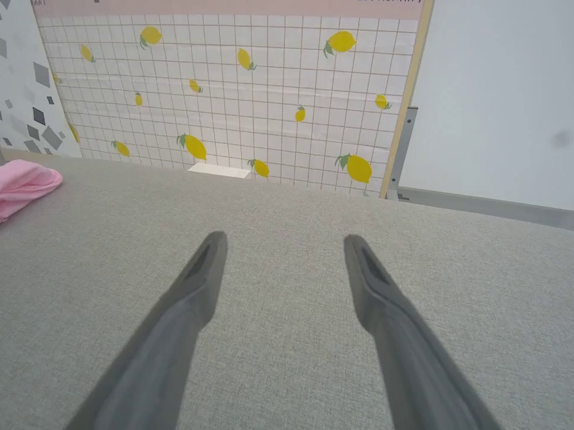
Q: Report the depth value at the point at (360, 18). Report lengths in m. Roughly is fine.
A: Approximately 0.75 meters
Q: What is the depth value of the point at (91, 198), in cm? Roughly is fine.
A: Approximately 43 centimeters
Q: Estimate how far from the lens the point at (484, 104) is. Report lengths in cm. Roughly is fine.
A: Approximately 93 centimeters
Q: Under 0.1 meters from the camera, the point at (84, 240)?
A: No
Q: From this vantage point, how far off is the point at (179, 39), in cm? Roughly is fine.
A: Approximately 88 centimeters
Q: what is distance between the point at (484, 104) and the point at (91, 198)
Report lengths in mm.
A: Approximately 1090 millimeters
